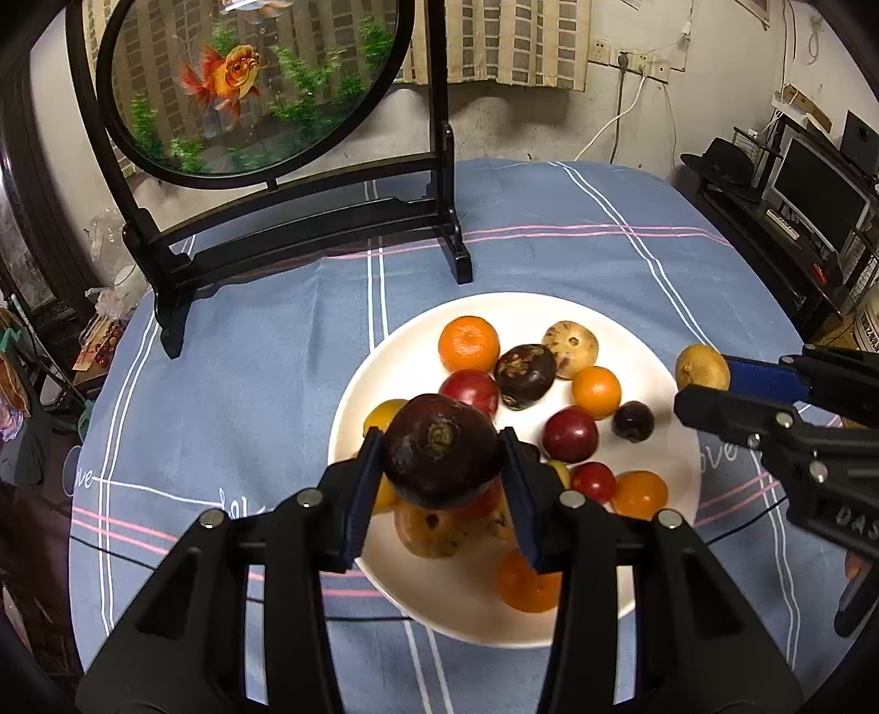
Prompt: Is it false that the dark purple fruit located at 440,447 is closer to the camera than the dark brown round fruit located at 523,370?
A: yes
B: no
Response: B

Prompt: Which of the dark brown round fruit located at 523,370 or the dark purple fruit located at 440,447 could a straight wire from the camera reach using the shorter length?
A: the dark purple fruit
B: the dark brown round fruit
Response: A

Prompt: Which way should the black stand located at 175,276 slide to reach the farther side edge of the photo, right or left?
A: left
B: right
Response: B

